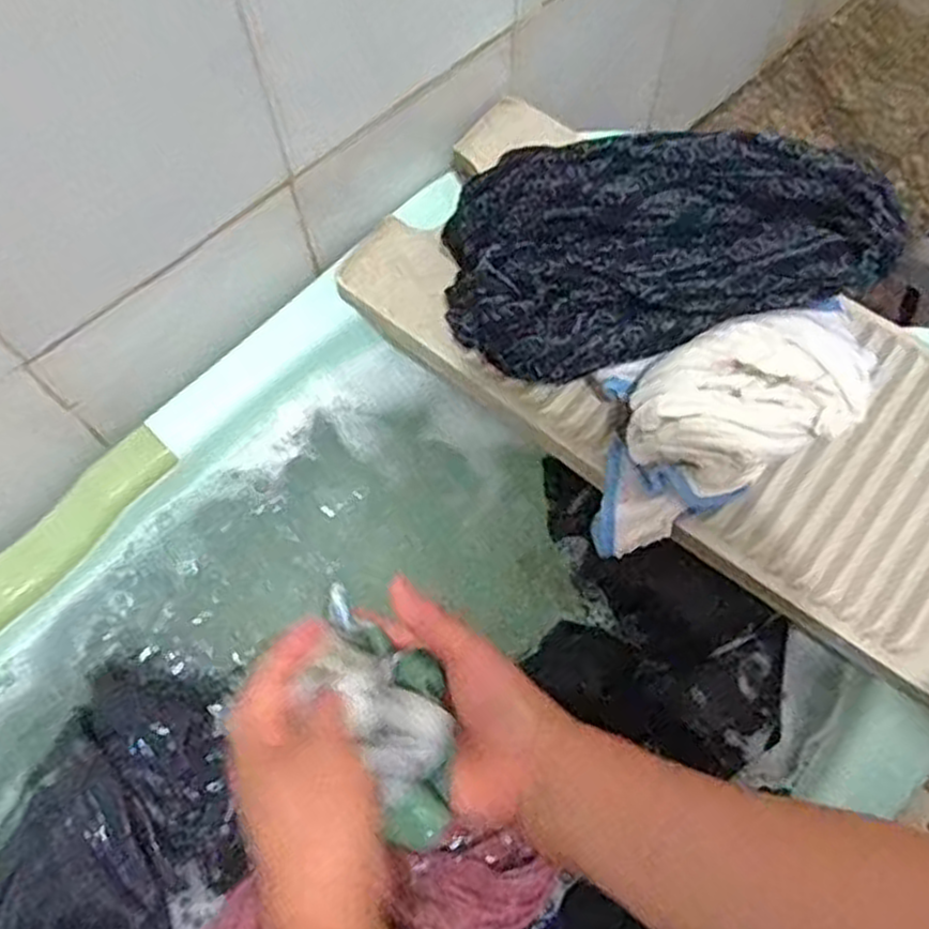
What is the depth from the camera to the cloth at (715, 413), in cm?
48.2
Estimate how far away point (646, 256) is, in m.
0.440
